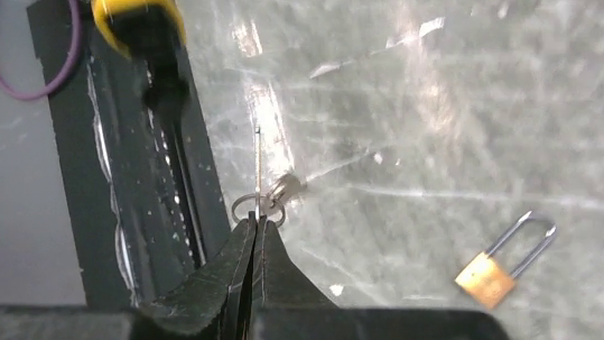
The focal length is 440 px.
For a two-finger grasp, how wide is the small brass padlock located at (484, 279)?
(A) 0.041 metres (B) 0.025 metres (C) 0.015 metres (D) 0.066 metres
(B)
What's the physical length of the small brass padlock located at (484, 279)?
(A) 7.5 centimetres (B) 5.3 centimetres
(A)
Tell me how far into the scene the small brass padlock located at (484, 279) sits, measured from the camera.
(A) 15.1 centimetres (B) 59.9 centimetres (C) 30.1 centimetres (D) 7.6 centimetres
(C)
